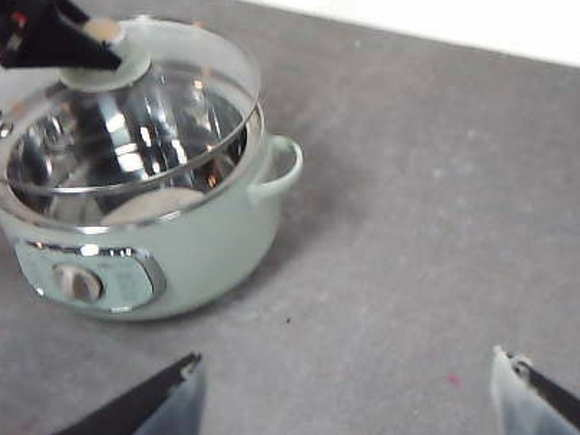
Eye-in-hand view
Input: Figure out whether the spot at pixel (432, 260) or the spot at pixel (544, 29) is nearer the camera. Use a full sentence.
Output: Comparing the spot at pixel (544, 29) and the spot at pixel (432, 260), the smaller distance from the camera belongs to the spot at pixel (432, 260).
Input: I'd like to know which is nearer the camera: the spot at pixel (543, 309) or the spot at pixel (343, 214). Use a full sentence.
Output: In the depth comparison of the spot at pixel (543, 309) and the spot at pixel (343, 214), the closer one is the spot at pixel (543, 309).
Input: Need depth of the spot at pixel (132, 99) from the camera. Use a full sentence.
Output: Looking through the camera, the spot at pixel (132, 99) is about 0.624 metres away.
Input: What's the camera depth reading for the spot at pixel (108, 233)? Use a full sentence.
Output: The estimated depth of the spot at pixel (108, 233) from the camera is 0.502 metres.
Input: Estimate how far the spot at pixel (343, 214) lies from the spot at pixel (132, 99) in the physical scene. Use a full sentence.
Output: The spot at pixel (343, 214) lies at a distance from the spot at pixel (132, 99) of about 0.231 metres.
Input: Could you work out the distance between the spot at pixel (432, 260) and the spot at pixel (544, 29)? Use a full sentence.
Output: The 3D distance between the spot at pixel (432, 260) and the spot at pixel (544, 29) comes to 0.402 metres.
